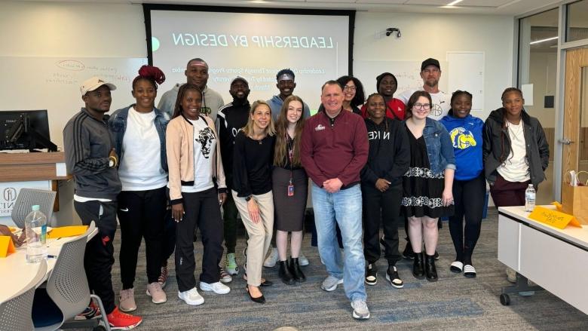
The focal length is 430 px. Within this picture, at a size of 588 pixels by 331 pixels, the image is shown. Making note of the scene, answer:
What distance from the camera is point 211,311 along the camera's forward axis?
9.95 feet

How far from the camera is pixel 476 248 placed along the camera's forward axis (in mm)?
4383

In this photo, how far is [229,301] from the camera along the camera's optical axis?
319 cm

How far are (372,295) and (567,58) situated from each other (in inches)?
174

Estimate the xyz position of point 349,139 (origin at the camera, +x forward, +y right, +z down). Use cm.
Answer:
(290, 38, -18)

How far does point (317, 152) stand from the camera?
2.96m

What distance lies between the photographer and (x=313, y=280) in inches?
140

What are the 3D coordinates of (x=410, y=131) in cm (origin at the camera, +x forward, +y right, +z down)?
(336, 92, -27)

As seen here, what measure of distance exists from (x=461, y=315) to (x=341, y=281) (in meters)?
0.90

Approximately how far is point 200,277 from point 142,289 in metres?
0.49

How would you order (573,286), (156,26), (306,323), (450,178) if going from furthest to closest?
(156,26) > (450,178) > (306,323) > (573,286)

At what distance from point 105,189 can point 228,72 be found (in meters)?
3.29

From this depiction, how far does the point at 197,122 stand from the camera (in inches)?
119

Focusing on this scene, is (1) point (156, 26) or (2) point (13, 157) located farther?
(1) point (156, 26)

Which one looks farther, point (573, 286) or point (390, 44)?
point (390, 44)

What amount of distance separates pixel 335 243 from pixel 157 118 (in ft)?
5.17

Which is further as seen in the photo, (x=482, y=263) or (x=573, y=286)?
(x=482, y=263)

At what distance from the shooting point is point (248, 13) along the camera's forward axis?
222 inches

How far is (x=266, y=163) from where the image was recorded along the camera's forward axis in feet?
10.3

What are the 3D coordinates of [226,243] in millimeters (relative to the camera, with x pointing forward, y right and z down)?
(3814, -604, 695)

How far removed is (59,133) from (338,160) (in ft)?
13.7

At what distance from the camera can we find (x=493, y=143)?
3420 millimetres

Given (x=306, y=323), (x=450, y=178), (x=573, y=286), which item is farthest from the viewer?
(x=450, y=178)
